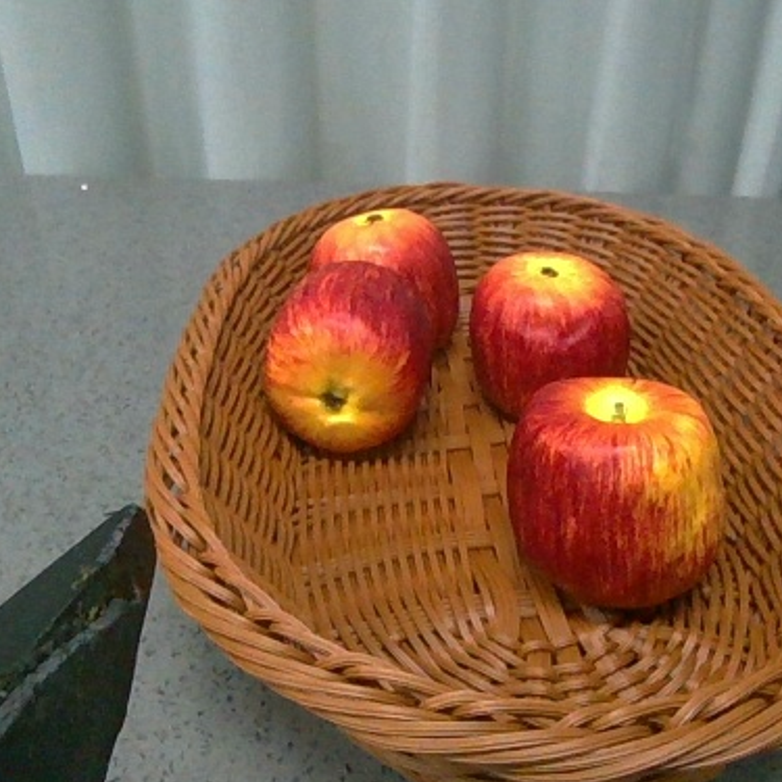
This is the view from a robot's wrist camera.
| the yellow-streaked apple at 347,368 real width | 6.2 cm |
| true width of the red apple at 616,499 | 6.5 cm |
